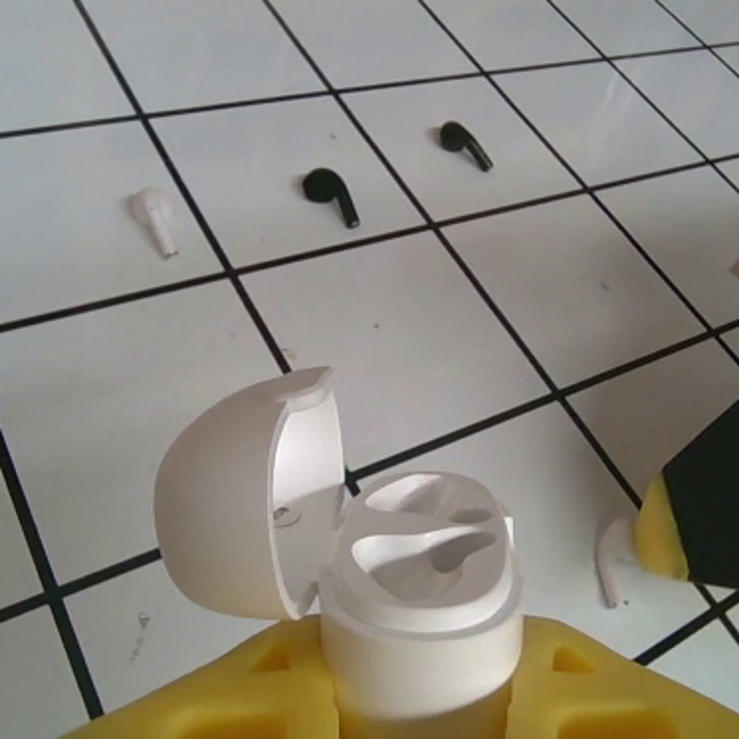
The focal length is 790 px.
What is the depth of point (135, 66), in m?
0.37
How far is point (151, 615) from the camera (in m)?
0.23
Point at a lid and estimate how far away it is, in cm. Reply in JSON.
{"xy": [250, 480], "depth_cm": 8.4}
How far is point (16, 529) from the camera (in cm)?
23.5
